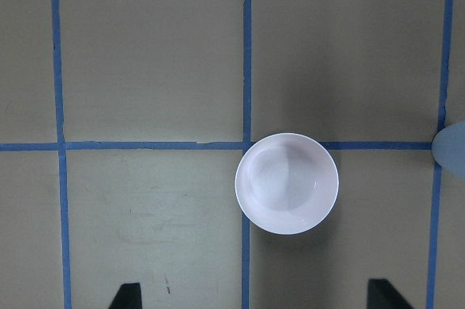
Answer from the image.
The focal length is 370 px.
Prompt: Move the end effector until it points at the blue cup at [454, 145] — how far in each direction, sideways and vertical? In centimetres, please. Say it as you would aloud.
Response: Twenty-three centimetres to the right; four centimetres up.

Prompt: Forward gap along the gripper's pointing direction between gripper tips and the blue cup at [454, 145]? In centimetres, please. Say it as you would aloud.
Response: Twenty-five centimetres.

